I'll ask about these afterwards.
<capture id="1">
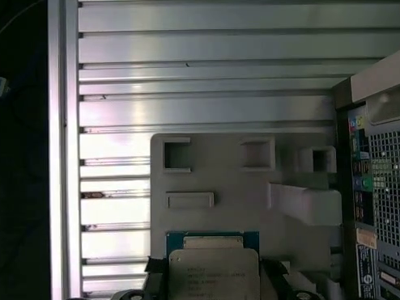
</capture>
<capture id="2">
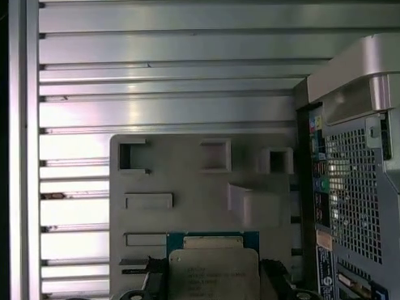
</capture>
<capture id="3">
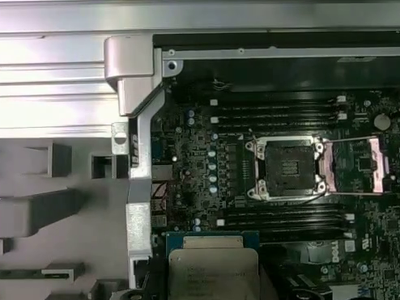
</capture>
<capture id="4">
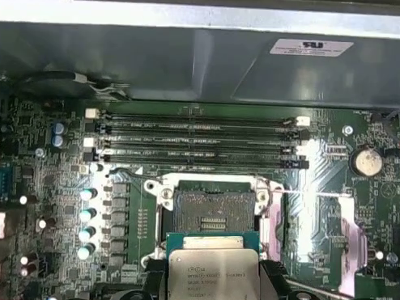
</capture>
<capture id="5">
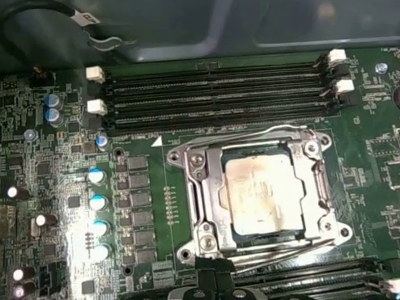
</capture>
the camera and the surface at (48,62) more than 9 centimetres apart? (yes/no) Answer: yes
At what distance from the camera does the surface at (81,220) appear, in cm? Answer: Approximately 17.8 centimetres.
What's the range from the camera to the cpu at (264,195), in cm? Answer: Looks like 18.4 centimetres.
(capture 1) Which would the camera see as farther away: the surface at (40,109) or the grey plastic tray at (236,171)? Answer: The surface at (40,109), by depth.
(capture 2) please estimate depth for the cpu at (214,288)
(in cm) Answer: 15.0 centimetres, roughly.
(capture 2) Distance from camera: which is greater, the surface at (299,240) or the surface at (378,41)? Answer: The surface at (299,240) is farther.
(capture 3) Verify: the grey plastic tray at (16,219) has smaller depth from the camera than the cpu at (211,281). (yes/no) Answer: no
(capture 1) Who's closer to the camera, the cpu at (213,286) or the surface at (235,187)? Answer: The cpu at (213,286), I think.
